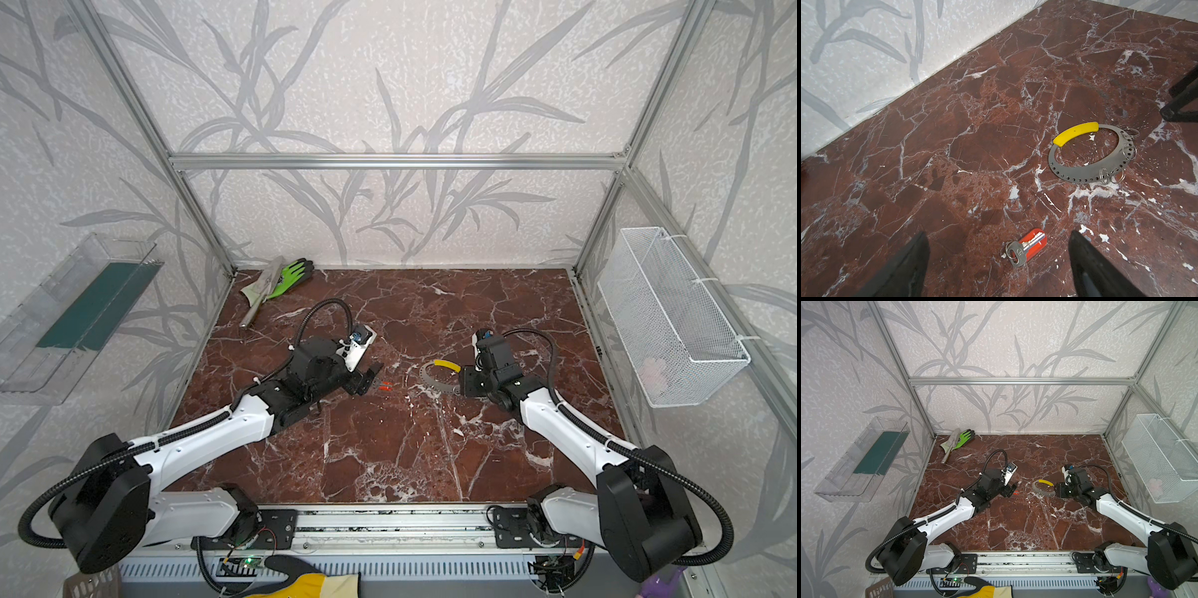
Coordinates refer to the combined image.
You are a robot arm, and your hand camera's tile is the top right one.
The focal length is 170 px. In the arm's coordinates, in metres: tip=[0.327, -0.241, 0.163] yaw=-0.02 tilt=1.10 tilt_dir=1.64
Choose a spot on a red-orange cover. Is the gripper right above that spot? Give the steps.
Red-orange cover: pixel (1033, 250)
Where the gripper would land: (1017, 261)
Gap right in the image ≈ 0.022 m
Gap up in the image ≈ 0.010 m
Image right, in the arm's axes = (cos(yaw), sin(yaw)) = (cos(-0.02), sin(-0.02)) = (1.000, -0.020)
Image up, in the arm's axes = (-sin(yaw), cos(yaw)) = (0.020, 1.000)
Move = gap right × image right + gap up × image up = 0.022 × (1.000, -0.020) + 0.010 × (0.020, 1.000) = (0.022, 0.010) m
New position = tip + move = (0.327, -0.241) + (0.022, 0.010) = (0.349, -0.231) m
Length of the move = √(0.022² + 0.010²) = 0.024 m
Lined up (within 0.02 m)? 0.024 ≥ 0.02, so no
